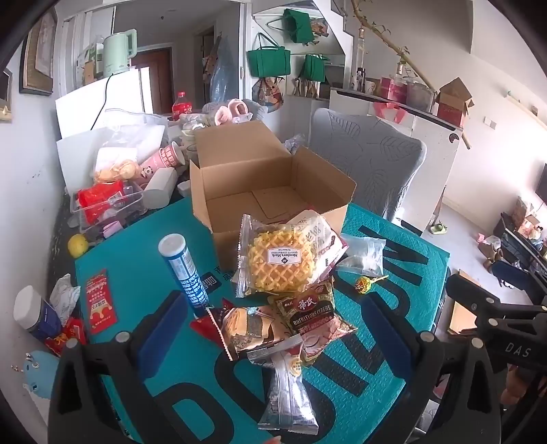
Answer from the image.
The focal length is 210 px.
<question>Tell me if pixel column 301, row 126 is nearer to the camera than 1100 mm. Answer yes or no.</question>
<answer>No</answer>
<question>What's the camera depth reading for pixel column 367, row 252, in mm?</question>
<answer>Measured from the camera, pixel column 367, row 252 is 333 mm away.</answer>
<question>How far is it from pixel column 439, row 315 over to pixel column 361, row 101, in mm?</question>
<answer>Going straight from pixel column 439, row 315 to pixel column 361, row 101 covers 1699 mm.</answer>
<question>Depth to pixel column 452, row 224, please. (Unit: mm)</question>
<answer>The camera depth at pixel column 452, row 224 is 1696 mm.</answer>
